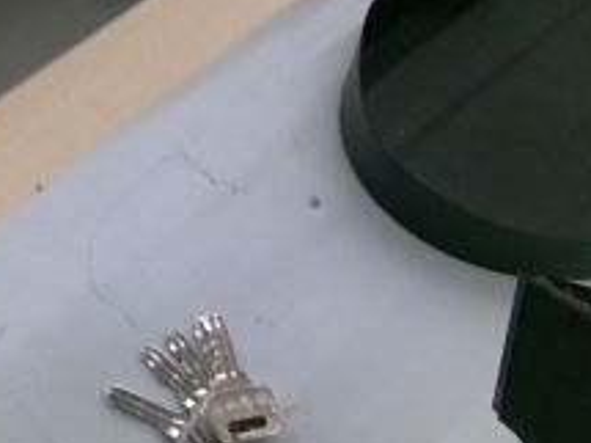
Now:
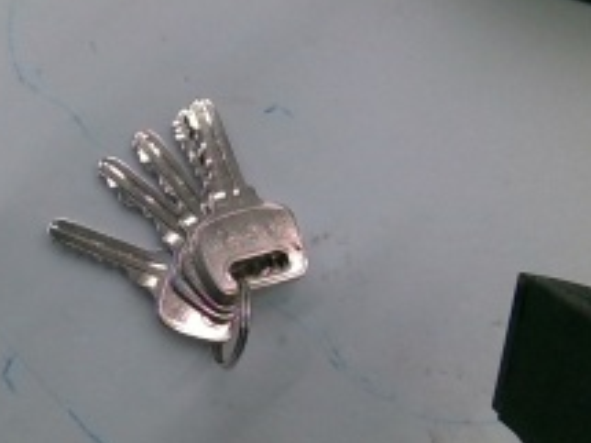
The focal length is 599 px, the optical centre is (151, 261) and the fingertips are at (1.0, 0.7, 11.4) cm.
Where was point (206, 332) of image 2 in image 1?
out of view
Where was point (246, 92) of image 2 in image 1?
[243, 308]
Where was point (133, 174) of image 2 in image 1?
[165, 358]
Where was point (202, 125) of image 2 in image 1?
[212, 328]
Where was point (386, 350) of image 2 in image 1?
out of view
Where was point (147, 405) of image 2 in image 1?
out of view
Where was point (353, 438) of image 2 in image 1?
out of view
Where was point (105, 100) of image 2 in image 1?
[149, 307]
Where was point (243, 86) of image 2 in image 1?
[242, 304]
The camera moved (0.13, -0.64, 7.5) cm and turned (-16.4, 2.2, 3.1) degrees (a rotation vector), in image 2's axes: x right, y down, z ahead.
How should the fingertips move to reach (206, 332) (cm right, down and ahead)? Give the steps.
In image 1: out of view, so can't triangulate
Estimated depth ≈ 14.1 cm
Right of the camera = (x - centre x) · depth / focal length = (206 - 151) · 14.1 / 599 = 1.3 cm
Down from the camera = (y - centre y) · depth / focal length = (332 - 261) · 14.1 / 599 = 1.7 cm
From the fingertips = (right, down, depth) - fingertips = (1.3, 1.7, 14.1) - (1.0, 0.7, 11.4) = (0.3, 1.0, 2.7) cm
Between the fingers? no
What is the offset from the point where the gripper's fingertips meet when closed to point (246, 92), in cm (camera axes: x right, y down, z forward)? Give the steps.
In image 1: (243, 308)
Lens distortion: small
With the camera's turn undone = (243, 308) rotated by (16.4, -2.2, -3.1) degrees = (219, 130)
Shift in y = 130 - 92 = 38 px
Pixels from centre = 130 - 261 = -131 px
Depth = (focal length · move down - pixels from centre · move ahead) / shift = (599 · (-0.64) - (-131) · 7.5) / 38 = (-383.36 - (-982.5)) / 38 = 599.14 / 38 = 15.8 cm
Right of the camera = (x - centre x) · depth / focal length = (246 - 151) · 15.8 / 599 = 2.5 cm
Down from the camera = (y - centre y) · depth / focal length = (92 - 261) · 15.8 / 599 = -4.5 cm
From the fingertips = (right, down, depth) - fingertips = (2.5, -4.5, 15.8) - (1.0, 0.7, 11.4) = (1.5, -5.2, 4.4) cm
Between the fingers? no
